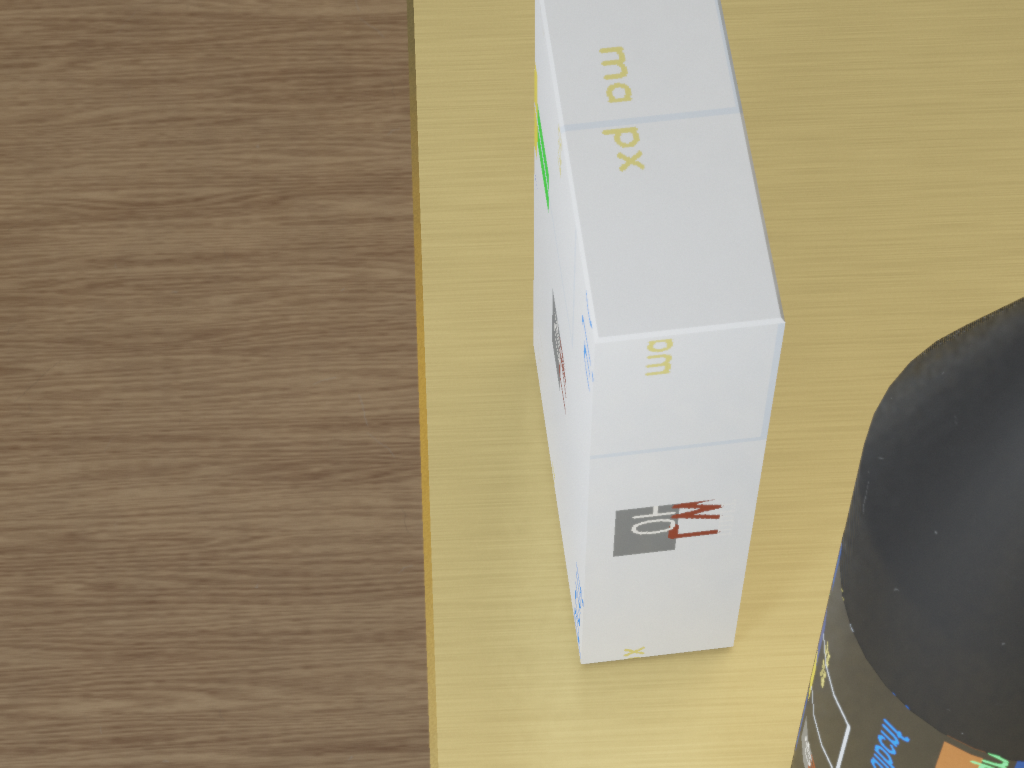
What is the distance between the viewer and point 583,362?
0.571 meters

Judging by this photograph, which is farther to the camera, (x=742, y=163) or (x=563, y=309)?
(x=563, y=309)

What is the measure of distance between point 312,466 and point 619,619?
3.291ft

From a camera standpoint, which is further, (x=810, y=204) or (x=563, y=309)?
(x=810, y=204)

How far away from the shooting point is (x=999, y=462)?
0.455 meters

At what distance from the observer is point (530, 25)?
2.534 ft

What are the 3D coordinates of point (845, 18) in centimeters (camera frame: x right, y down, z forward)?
(9.3, -10.2, 77.3)

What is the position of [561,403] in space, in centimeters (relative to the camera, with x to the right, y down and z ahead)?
(1.2, 0.5, 64.5)

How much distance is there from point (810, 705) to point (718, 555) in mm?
62

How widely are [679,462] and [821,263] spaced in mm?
160

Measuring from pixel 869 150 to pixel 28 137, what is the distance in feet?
3.600

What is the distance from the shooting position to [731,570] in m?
0.640

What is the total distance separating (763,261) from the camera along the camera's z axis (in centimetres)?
54.8

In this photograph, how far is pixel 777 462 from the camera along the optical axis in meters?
0.704

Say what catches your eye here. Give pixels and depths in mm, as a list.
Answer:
- box (650, 319): 542 mm

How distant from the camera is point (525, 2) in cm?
77.6

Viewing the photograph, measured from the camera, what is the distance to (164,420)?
166.4 cm

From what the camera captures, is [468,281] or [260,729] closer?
[468,281]
